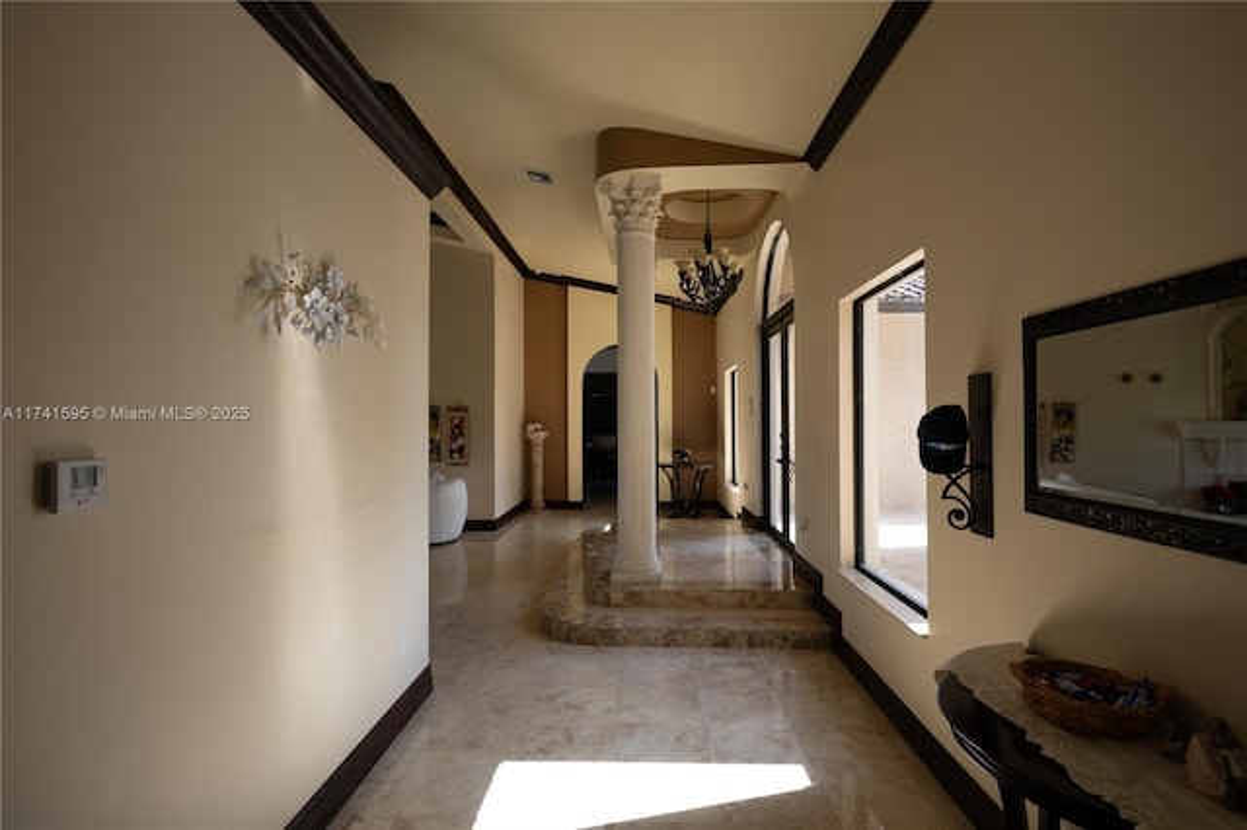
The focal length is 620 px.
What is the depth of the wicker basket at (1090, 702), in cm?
138.4
